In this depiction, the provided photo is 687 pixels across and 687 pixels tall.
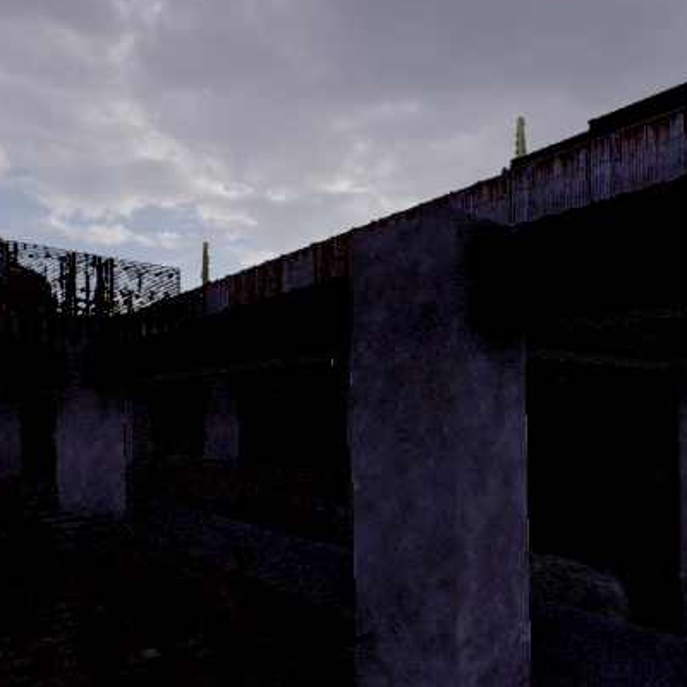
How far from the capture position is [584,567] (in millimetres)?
7865

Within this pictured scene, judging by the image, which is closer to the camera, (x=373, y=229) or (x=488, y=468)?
(x=488, y=468)

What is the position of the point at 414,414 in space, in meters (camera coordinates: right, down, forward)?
(0.32, 0.33, 2.53)

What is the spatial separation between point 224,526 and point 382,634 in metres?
5.34

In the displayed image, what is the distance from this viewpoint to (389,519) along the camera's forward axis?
258 centimetres

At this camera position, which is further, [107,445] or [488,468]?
[107,445]

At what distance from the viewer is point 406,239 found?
8.68ft

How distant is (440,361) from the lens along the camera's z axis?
8.05 ft

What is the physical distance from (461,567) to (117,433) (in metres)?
5.04

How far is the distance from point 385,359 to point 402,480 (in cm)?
57

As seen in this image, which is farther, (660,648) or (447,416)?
(660,648)

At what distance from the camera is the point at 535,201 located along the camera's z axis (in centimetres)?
1555

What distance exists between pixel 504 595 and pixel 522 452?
2.24 ft

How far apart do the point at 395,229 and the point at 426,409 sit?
2.82ft

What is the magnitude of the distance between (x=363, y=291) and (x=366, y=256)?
0.17 m

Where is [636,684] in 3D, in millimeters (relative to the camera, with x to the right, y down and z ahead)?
(1915, 2241, 3570)

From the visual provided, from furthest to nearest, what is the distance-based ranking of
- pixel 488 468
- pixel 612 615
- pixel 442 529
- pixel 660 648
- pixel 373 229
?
pixel 373 229, pixel 612 615, pixel 660 648, pixel 488 468, pixel 442 529

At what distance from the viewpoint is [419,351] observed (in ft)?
8.32

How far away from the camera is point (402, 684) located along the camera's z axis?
2.44 m

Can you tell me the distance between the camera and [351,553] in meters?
5.84

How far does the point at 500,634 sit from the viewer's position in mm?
2490

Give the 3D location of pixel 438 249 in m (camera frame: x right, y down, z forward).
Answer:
(0.40, -0.39, 2.51)

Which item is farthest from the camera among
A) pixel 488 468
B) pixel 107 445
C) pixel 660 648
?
pixel 107 445
